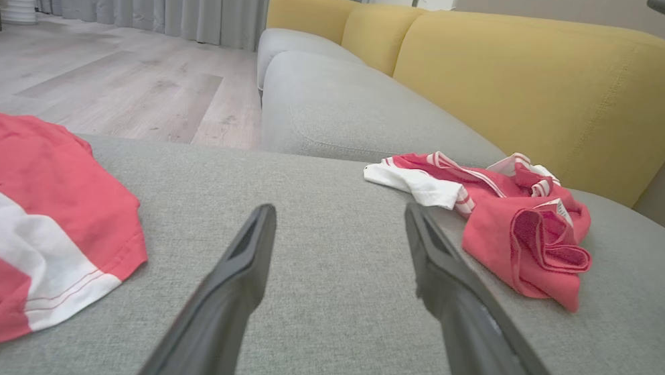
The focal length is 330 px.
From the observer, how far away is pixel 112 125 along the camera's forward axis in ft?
4.04

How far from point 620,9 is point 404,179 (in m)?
1.07

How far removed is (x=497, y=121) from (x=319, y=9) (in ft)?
6.85

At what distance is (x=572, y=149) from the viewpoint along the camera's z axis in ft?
2.30

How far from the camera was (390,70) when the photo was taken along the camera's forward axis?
1.69m

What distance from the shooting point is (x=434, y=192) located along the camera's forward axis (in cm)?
32.9

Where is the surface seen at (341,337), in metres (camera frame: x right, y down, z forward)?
(0.005, 0.089, 0.193)

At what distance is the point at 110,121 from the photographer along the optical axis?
4.099 feet

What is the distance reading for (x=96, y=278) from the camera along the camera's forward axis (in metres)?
0.19

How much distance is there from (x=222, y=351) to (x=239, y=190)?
0.25 m

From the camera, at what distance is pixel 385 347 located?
0.19 meters

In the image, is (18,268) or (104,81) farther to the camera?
(104,81)

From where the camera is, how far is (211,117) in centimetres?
149.8

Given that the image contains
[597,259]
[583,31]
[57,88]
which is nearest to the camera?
[597,259]

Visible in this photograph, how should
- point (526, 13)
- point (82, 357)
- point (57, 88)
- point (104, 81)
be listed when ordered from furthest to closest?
point (104, 81) > point (57, 88) > point (526, 13) > point (82, 357)

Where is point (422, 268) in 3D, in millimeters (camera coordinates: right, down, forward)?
(23, 21, 84)

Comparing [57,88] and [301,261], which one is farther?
[57,88]

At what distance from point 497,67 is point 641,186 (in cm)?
47.2

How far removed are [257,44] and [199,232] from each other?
3.52 m

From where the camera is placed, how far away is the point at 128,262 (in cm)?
19.9

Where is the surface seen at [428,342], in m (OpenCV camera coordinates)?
(0.060, 0.096, 0.201)

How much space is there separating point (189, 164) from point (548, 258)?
344mm

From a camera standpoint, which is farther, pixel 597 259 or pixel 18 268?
pixel 597 259
